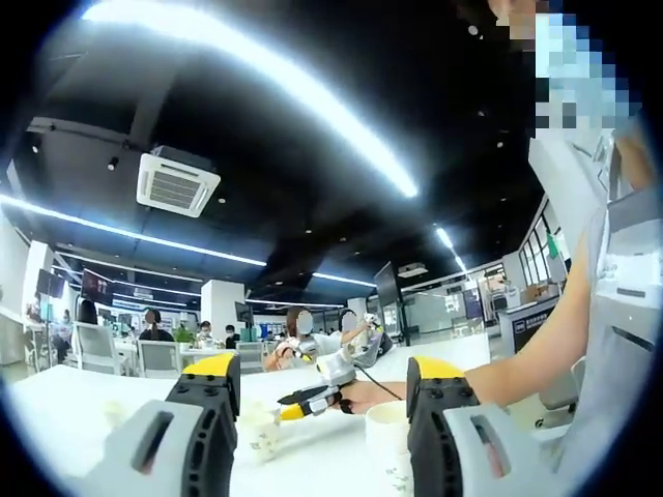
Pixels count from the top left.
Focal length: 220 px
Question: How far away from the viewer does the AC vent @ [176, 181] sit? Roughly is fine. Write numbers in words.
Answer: One hundred seventy-eight centimetres

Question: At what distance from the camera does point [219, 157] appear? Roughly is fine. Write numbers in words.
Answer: One hundred ninety centimetres

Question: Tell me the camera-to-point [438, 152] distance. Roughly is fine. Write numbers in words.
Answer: Two hundred fourteen centimetres

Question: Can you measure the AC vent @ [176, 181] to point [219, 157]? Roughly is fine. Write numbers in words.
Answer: Fifty-three centimetres

